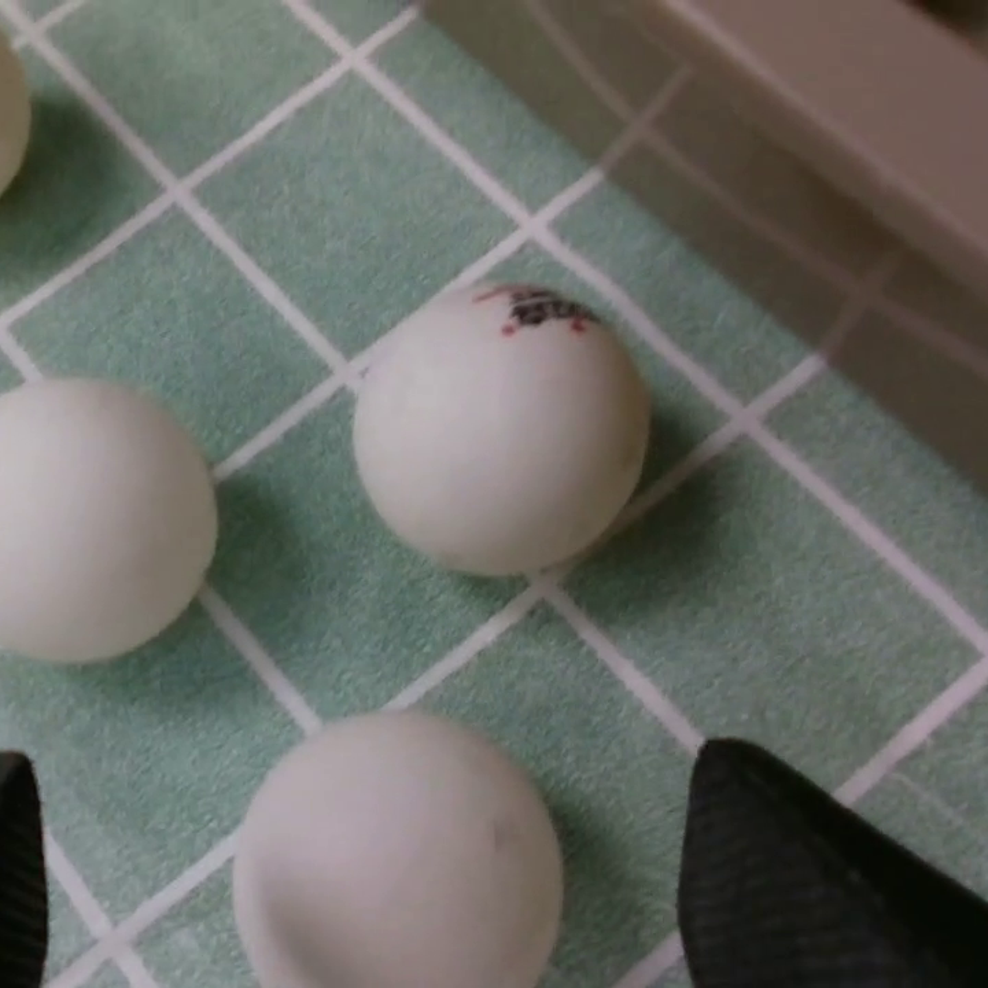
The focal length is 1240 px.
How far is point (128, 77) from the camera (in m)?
0.23
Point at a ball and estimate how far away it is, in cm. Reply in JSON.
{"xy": [74, 498], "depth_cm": 15.5}
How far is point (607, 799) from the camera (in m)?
0.17
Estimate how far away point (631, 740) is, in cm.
17.4
